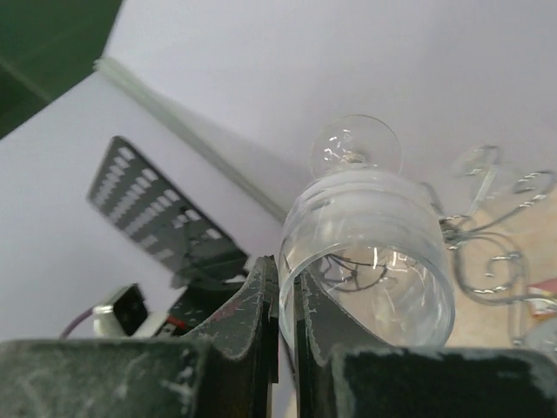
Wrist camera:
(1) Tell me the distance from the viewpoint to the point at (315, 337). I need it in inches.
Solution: The camera is 2.9 in from the point at (315, 337).
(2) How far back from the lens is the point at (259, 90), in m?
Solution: About 0.920 m.
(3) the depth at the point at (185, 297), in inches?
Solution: It's roughly 16.5 in from the lens.
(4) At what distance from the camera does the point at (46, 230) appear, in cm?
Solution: I'd say 84.6 cm.
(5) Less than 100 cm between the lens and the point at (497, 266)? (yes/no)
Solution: yes
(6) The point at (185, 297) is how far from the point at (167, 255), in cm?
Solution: About 41.5 cm.
